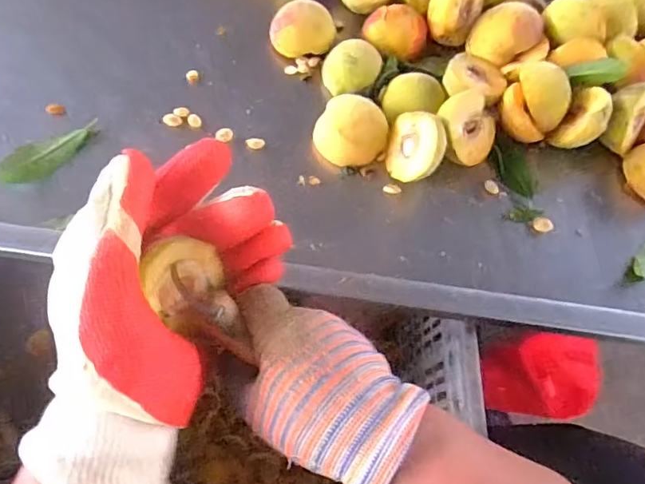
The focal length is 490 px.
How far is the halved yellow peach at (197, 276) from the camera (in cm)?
27.1
